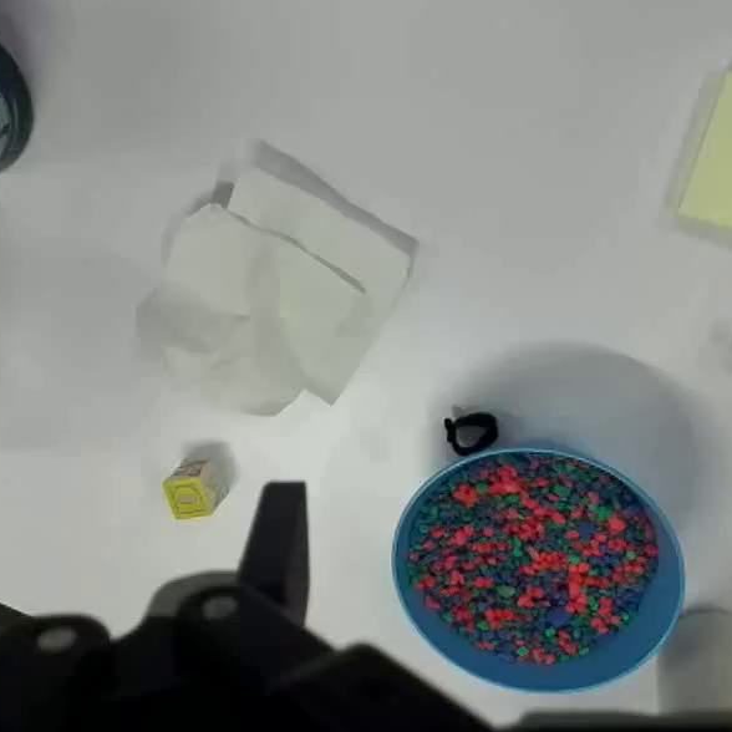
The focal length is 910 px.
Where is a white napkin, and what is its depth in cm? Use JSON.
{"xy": [275, 291], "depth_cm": 59.2}
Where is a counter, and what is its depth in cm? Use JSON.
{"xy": [503, 87], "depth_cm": 51.2}
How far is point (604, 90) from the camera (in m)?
0.500
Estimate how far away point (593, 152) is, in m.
0.515
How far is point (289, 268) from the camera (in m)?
0.583
